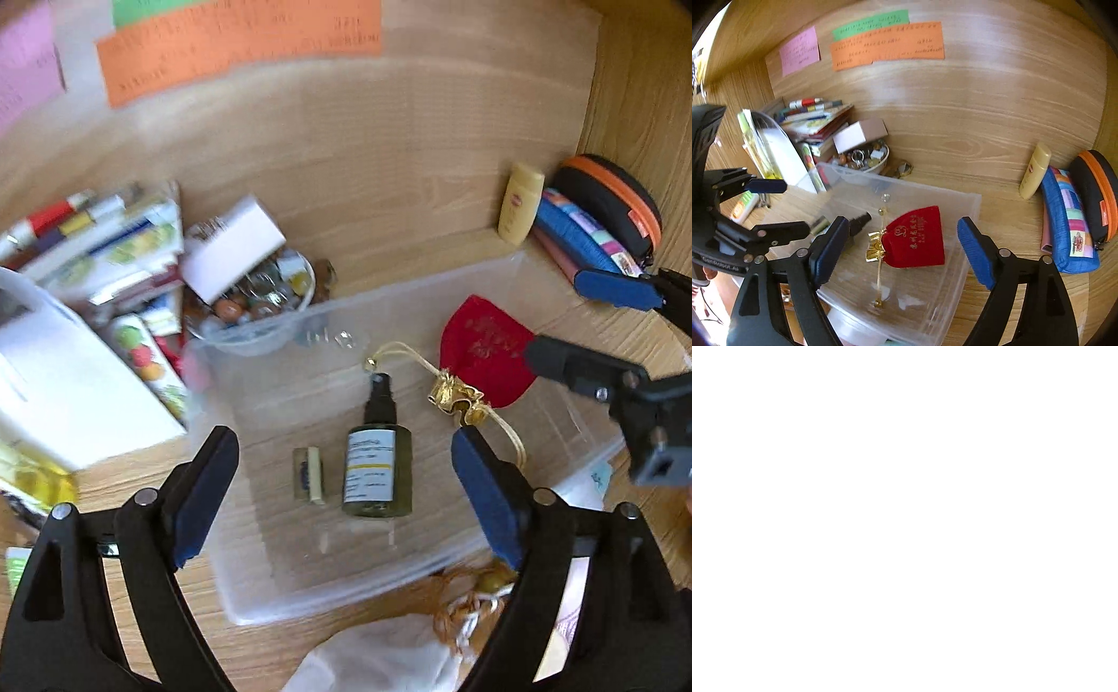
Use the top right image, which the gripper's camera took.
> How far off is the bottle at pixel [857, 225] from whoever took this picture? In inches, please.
Approx. 8.2 in
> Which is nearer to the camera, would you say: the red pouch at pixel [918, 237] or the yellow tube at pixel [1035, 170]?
The red pouch
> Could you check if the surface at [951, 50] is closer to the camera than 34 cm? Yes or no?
Yes
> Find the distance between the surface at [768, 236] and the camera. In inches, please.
Approx. 3.5 in
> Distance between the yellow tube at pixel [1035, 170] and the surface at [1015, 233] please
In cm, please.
Approx. 10.4 cm
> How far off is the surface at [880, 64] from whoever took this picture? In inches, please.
Approx. 8.9 in
